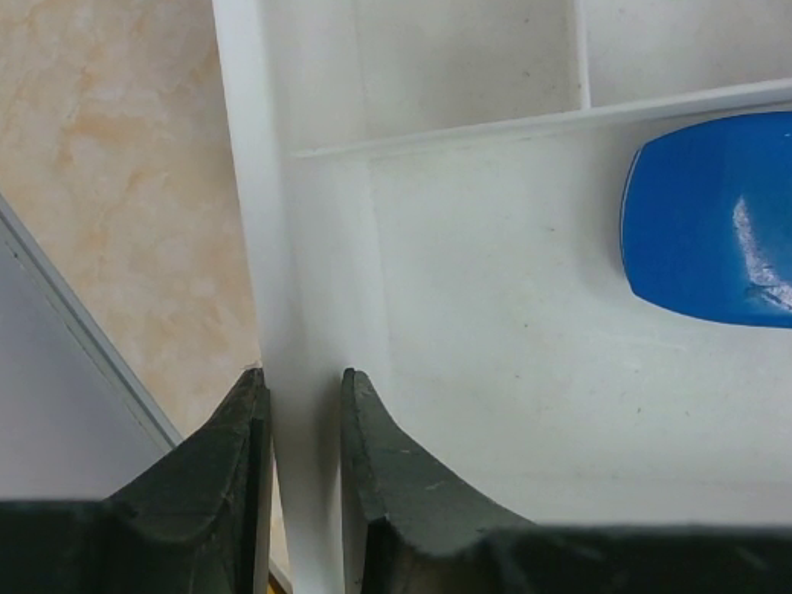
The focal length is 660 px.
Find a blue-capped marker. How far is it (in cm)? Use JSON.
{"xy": [780, 208], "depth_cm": 12.7}
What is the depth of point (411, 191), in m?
0.169
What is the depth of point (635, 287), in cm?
14.4
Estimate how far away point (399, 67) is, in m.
0.164
